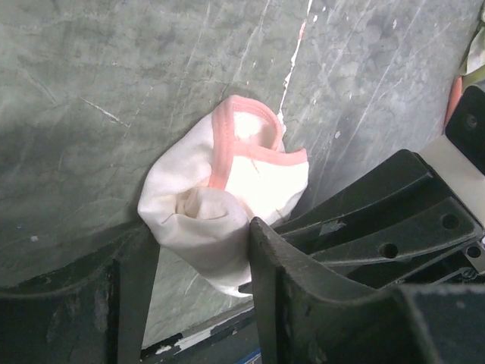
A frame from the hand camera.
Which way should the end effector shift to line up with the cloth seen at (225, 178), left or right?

Right, no doubt.

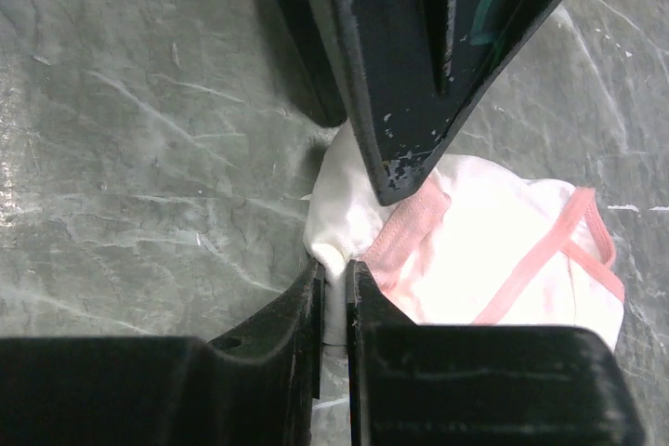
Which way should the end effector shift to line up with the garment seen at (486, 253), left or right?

Right, no doubt.

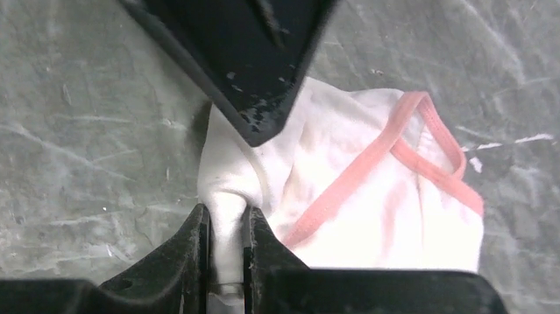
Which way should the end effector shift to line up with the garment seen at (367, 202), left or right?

Right, no doubt.

